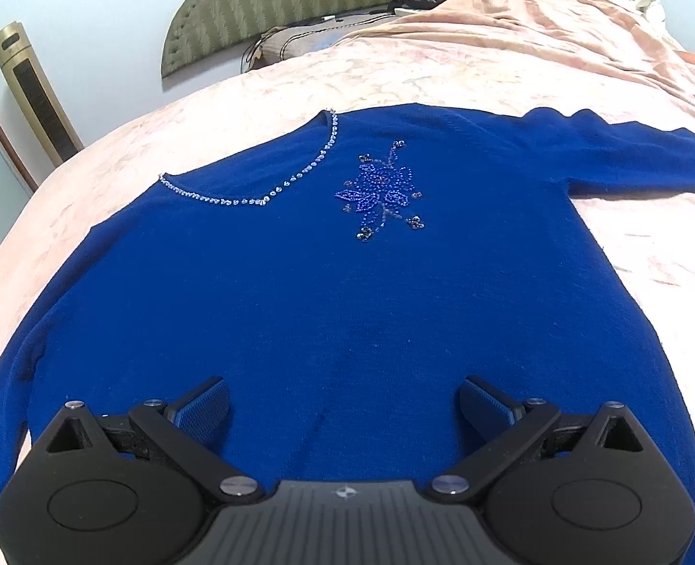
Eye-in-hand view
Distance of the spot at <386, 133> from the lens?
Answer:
323 millimeters
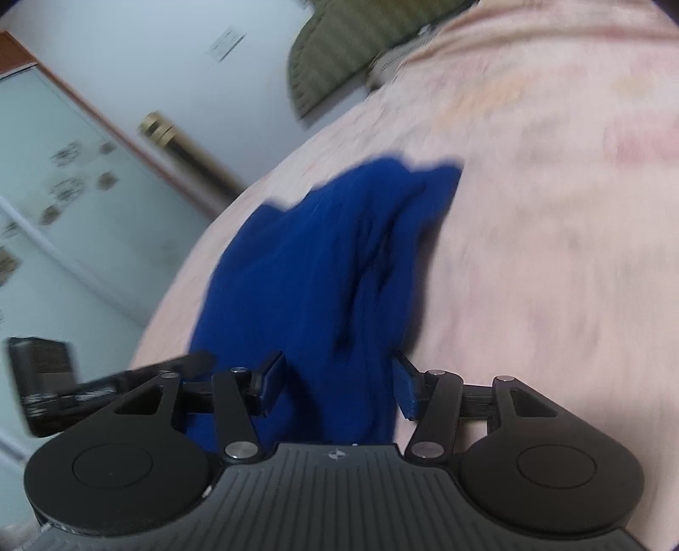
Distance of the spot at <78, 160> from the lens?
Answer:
1041 millimeters
